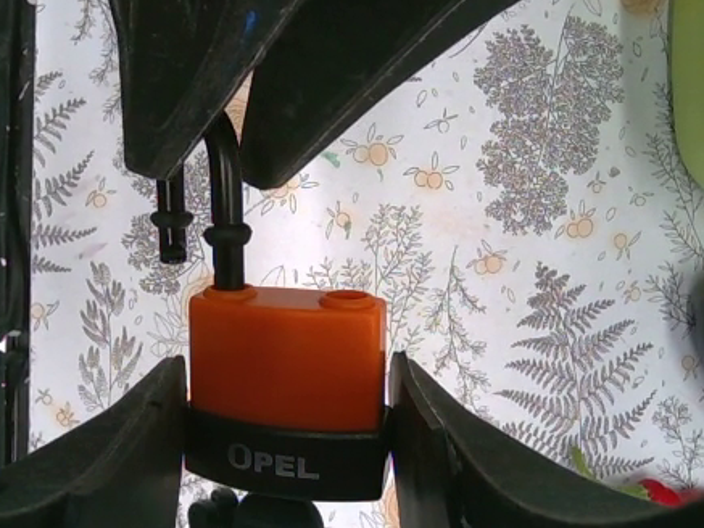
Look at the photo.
[request] Given 30 centimetres, is pixel 124,363 nearer the camera than that? Reply YES or NO.
[reply] NO
[request] Range to pixel 529,231 (centimetres)? Leave out the unit.
[reply] 38.7
[request] Find the distance between pixel 29,18 and the camera. In centimetres, please. Leave out the unit.
[reply] 34.4
[request] Looking at this photo, what's the depth of pixel 540,240 (centimetres)? Leave out the unit.
[reply] 38.8
[request] How far away from the viewer does pixel 476,395 sit (centimetres)? Leave out the unit.
[reply] 38.7
[request] Can you tell how far pixel 561,2 is from the camera (centimetres)? Leave out the unit.
[reply] 38.4
[request] How long would a straight line from pixel 540,240 to pixel 476,395 be (centimetres)? Leave out the unit.
[reply] 10.0
[request] How far back from the lens is pixel 640,285 (centimetres)? Leave out the unit.
[reply] 39.8
